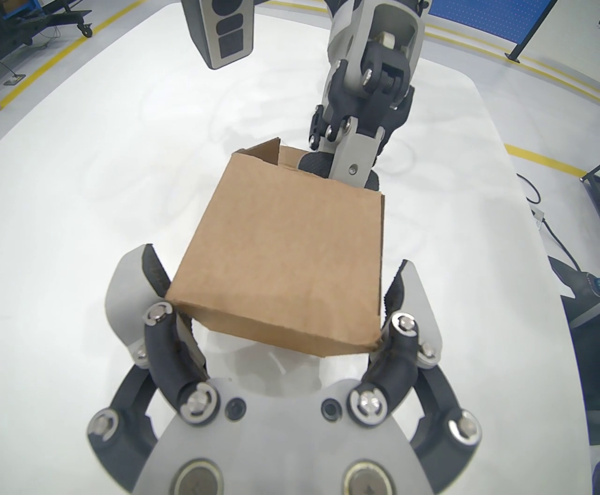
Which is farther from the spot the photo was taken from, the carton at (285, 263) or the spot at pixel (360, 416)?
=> The carton at (285, 263).
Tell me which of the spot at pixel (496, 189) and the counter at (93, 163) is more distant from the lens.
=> The spot at pixel (496, 189).
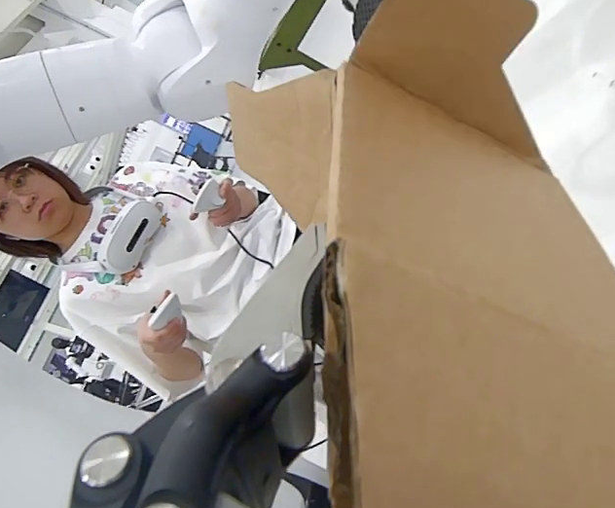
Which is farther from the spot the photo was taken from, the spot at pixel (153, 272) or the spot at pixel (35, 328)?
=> The spot at pixel (35, 328).
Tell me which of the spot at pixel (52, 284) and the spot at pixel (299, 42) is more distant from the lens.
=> The spot at pixel (52, 284).
